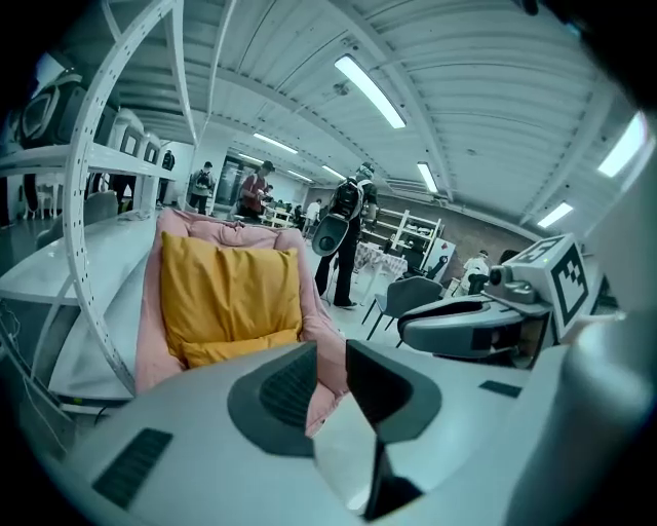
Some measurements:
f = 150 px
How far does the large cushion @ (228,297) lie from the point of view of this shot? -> Approximately 15.8 inches.
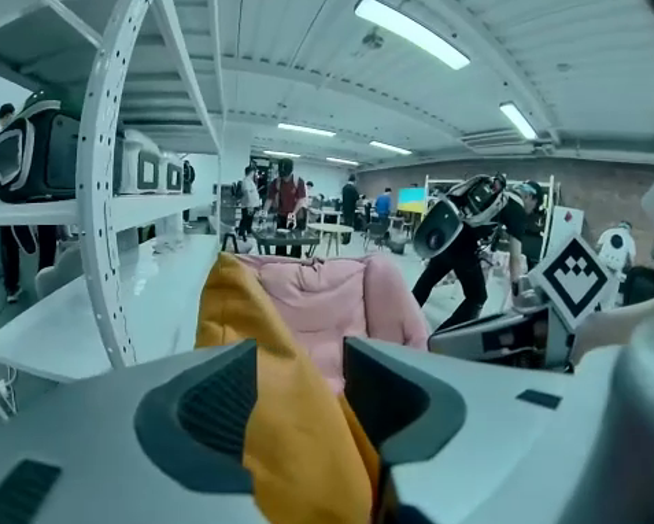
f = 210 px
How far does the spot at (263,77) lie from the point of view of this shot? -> Approximately 88.3 inches.
